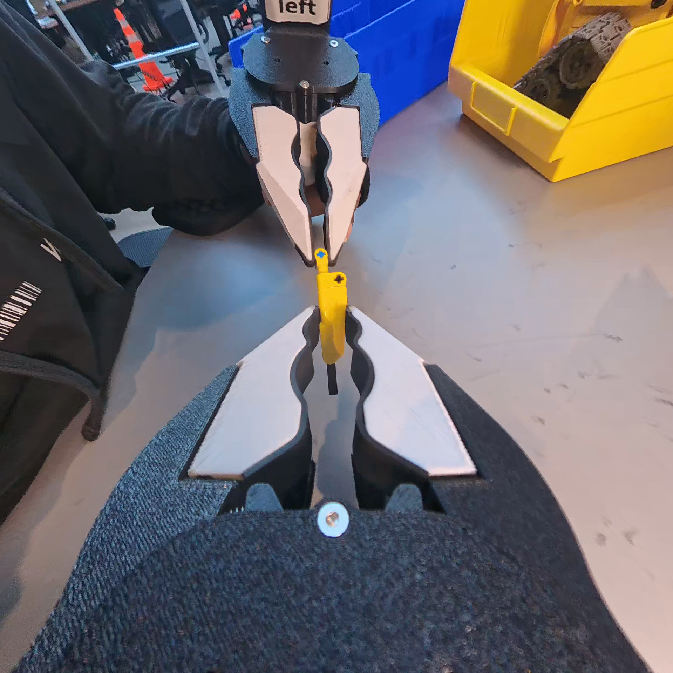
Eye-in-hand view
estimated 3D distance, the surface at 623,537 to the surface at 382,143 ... 17 in
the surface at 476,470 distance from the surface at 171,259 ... 14 in
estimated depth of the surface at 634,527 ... 5 in
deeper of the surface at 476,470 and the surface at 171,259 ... the surface at 171,259
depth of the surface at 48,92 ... 10 in
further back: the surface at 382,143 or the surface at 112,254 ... the surface at 382,143
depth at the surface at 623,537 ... 5 in
